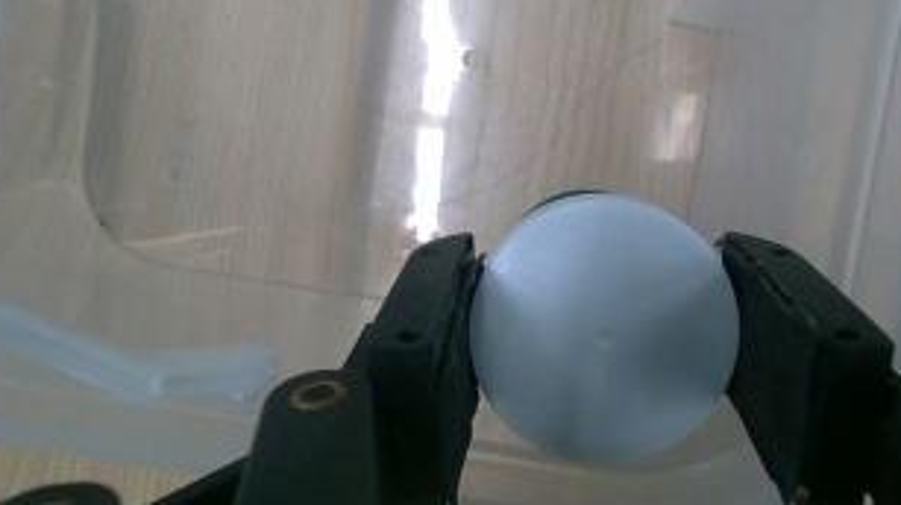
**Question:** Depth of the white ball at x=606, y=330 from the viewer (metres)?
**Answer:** Approximately 0.089 metres.

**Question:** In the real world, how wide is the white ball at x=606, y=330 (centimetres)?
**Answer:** Somewhere near 3.8 centimetres.

